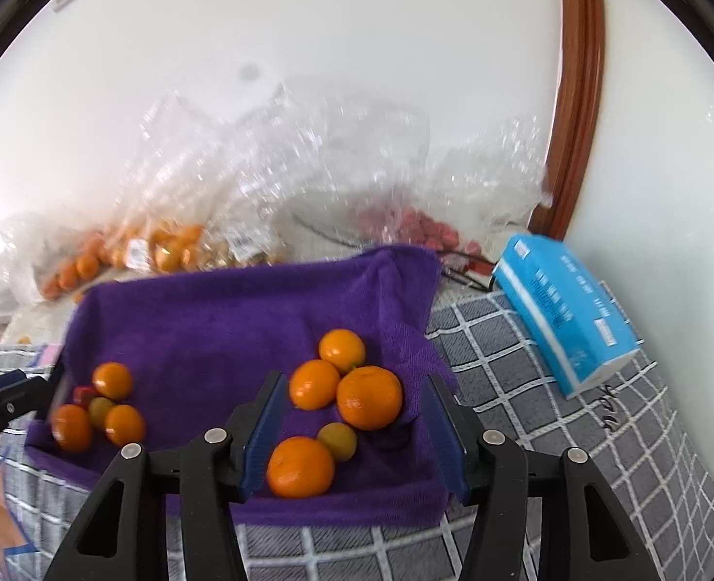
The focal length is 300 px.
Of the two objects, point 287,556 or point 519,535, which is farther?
point 287,556

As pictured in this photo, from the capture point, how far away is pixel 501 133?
311 mm

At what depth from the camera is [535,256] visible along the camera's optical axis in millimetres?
237

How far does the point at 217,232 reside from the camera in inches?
11.53

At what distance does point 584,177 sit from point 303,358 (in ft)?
1.683

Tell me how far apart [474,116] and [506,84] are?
8.1 centimetres

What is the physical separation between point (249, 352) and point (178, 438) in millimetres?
92

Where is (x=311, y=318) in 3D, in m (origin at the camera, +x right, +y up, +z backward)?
(-0.040, -0.024, -0.257)

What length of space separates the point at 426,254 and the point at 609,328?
18.3cm

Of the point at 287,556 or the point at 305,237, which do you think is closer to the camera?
the point at 287,556

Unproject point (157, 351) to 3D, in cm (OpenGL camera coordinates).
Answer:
(-18.2, -5.3, -22.3)

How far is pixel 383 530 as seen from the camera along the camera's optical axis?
5.28 inches

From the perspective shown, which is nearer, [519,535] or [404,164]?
[519,535]

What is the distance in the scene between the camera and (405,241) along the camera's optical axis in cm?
31.4

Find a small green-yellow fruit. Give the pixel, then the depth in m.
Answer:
[337,441], 0.161 m

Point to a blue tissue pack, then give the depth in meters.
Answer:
(567, 317), 0.196 meters

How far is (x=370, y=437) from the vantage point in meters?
0.177

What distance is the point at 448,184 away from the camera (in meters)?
0.350

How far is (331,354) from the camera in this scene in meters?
0.207
